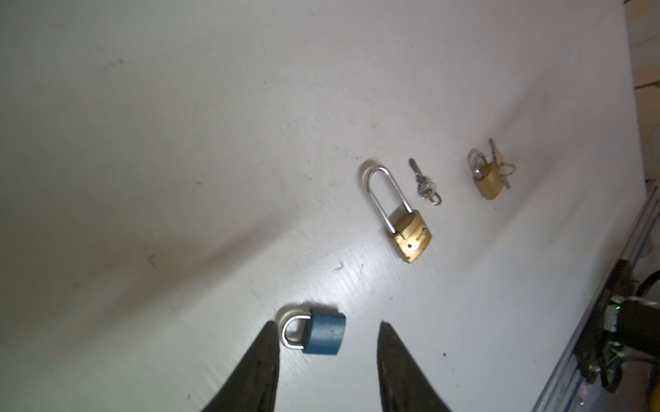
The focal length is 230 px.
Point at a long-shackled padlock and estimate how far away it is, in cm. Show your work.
Pixel: (409, 233)
Edge pixels: (369, 171), (421, 252)
Apparent span = √((421 − 369)² + (252 − 171)²) = 96 px
Real span ≈ 7.0 cm
Distance = focal length × real span / apparent span = 230 × 7.0 / 96 = 16.8 cm
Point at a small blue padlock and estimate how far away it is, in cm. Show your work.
Pixel: (326, 323)
Edge pixels: (282, 326), (343, 336)
Apparent span = √((343 − 282)² + (336 − 326)²) = 62 px
Real span ≈ 3.9 cm
Distance = focal length × real span / apparent span = 230 × 3.9 / 62 = 14.5 cm
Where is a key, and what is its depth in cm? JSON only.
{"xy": [427, 189], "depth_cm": 18.6}
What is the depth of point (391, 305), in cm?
18.0
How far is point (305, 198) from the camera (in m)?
0.146
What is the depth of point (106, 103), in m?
0.104
